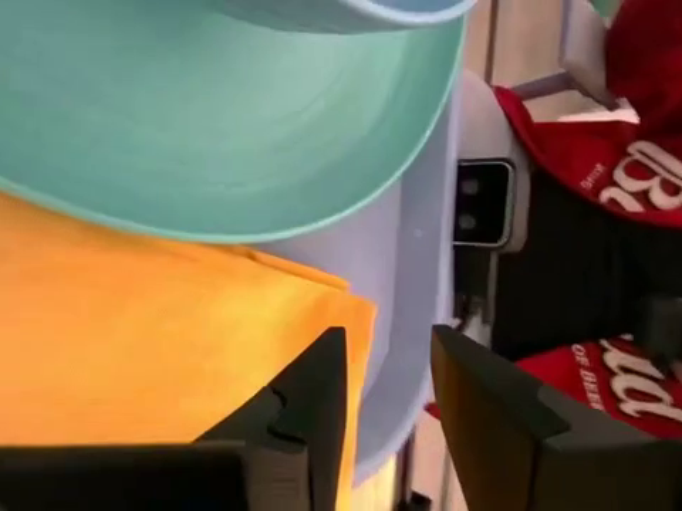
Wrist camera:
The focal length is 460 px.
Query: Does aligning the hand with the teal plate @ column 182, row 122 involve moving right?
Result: no
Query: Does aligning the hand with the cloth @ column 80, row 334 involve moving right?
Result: no
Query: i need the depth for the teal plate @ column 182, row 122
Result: From the lens, the teal plate @ column 182, row 122 is about 14.0cm away.
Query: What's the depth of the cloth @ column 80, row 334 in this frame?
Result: The scene depth at the cloth @ column 80, row 334 is 12.1cm.
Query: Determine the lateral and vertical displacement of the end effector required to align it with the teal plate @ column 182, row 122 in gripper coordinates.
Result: The alignment correction needed for the teal plate @ column 182, row 122 in the gripper's frame is 5.9cm left and 4.7cm up.
